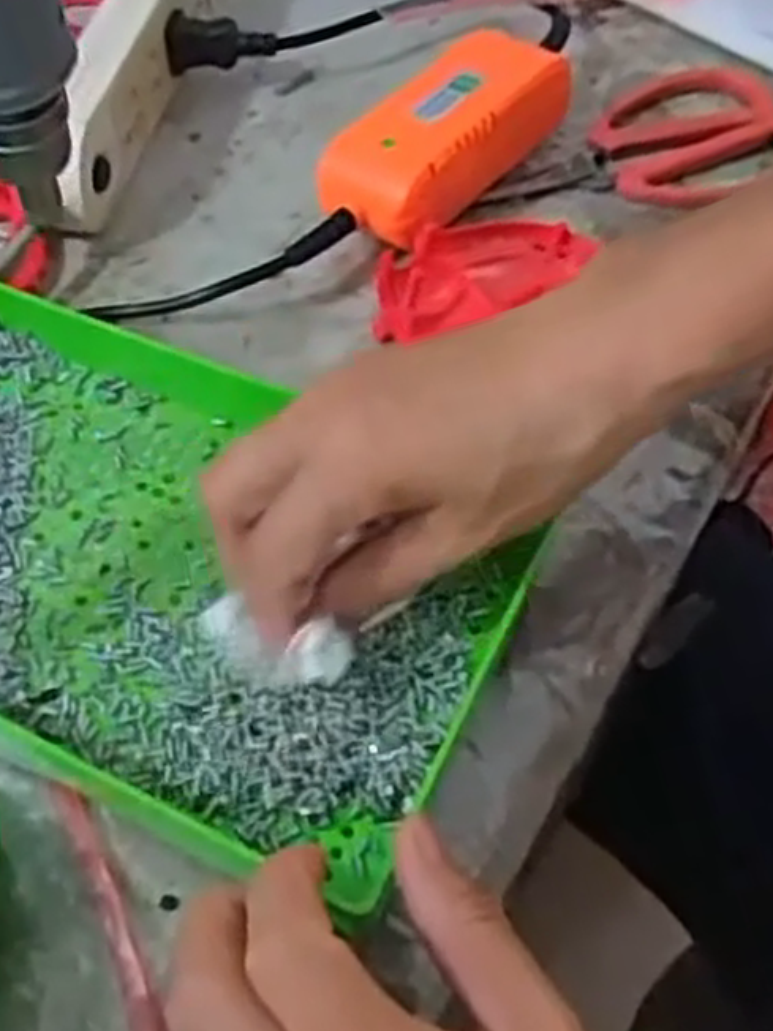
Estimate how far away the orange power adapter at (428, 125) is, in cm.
51.6
